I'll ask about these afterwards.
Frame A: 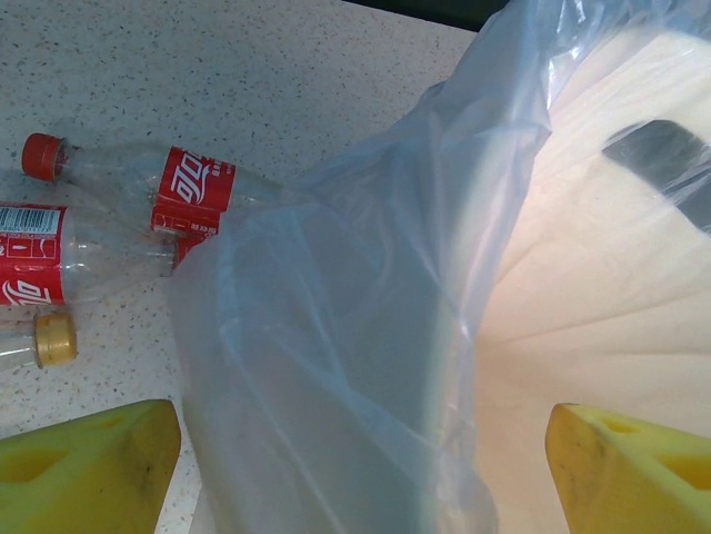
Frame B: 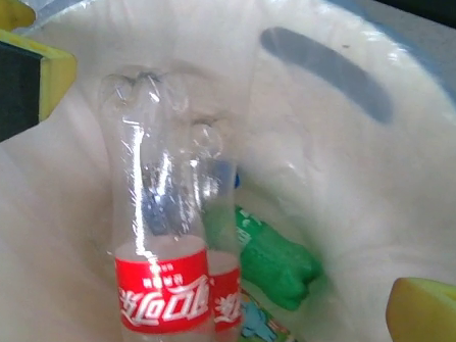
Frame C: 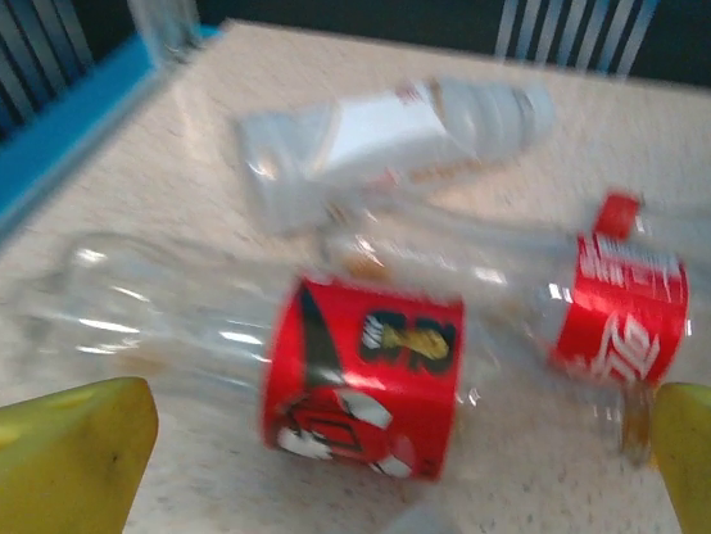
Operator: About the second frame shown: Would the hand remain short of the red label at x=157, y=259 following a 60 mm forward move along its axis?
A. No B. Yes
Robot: B
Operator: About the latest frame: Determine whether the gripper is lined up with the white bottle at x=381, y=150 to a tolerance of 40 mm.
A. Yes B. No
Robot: A
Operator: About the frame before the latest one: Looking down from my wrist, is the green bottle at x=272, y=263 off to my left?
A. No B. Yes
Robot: A
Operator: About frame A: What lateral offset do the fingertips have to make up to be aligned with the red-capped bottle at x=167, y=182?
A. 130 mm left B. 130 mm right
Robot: A
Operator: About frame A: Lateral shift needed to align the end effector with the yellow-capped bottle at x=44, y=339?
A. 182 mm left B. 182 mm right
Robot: A
